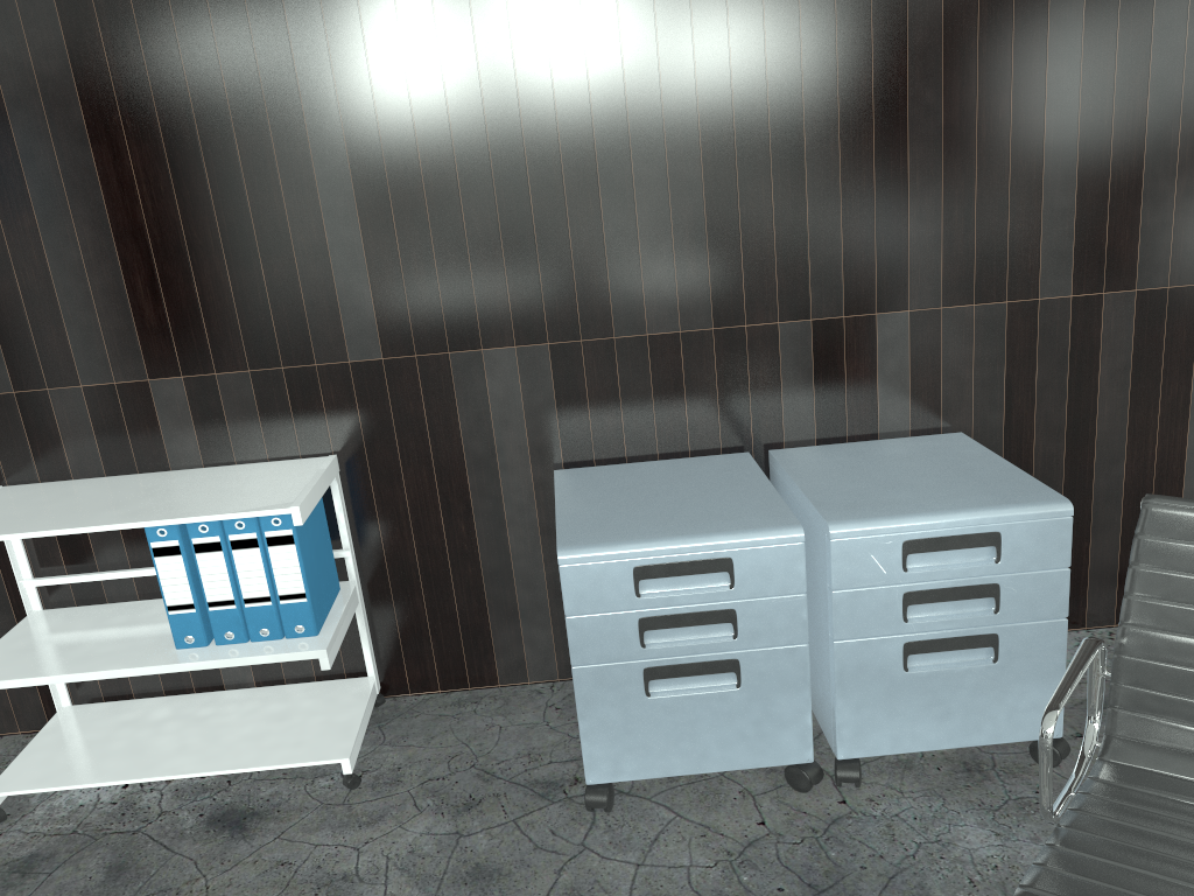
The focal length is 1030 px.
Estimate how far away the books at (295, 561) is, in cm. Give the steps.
Edge pixels: (287, 514), (313, 636)
Real size ≈ 27.8 cm
Size in pixels = √((313 − 287)² + (636 − 514)²) = 125 px
Distance = focal length × real size ÷ size in pixels = 1030 × 27.8 ÷ 125 = 229.1 cm
